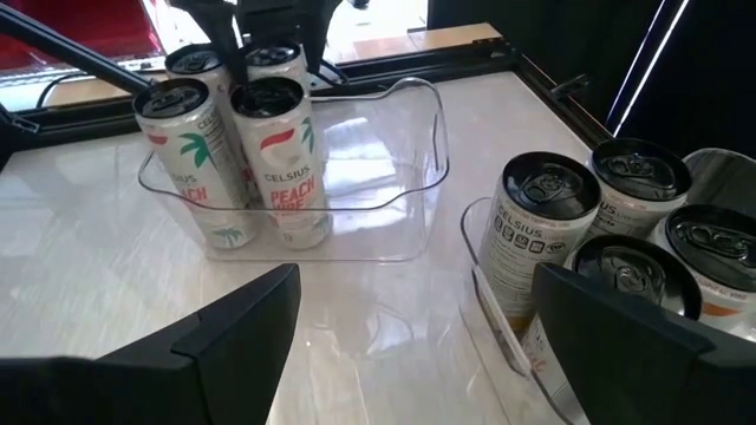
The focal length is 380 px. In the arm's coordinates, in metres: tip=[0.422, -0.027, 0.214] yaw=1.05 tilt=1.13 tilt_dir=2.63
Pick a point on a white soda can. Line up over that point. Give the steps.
White soda can: at (272, 105)
Going straight down, the gripper lands: below the picture
Offset right in the picture ≈ -0.093 m
Offset up in the picture ≈ 0.189 m
Picture right, in the arm's axes = (cos(yaw), sin(yaw)) = (cos(1.05), sin(1.05)) = (0.498, 0.867)
Picture up, in the arm's axes = (-sin(yaw), cos(yaw)) = (-0.867, 0.498)
Move = offset right * picture right + offset up * picture up = -0.093 * (0.498, 0.867) + 0.189 * (-0.867, 0.498) = (-0.210, 0.013) m
New position = tip + move = (0.422, -0.027) + (-0.210, 0.013) = (0.212, -0.014) m
Length of the move = sqrt((-0.210)^2 + 0.013^2) = 0.210 m
Lined up already (within 0.02 m)? 0.210 >= 0.02, so no
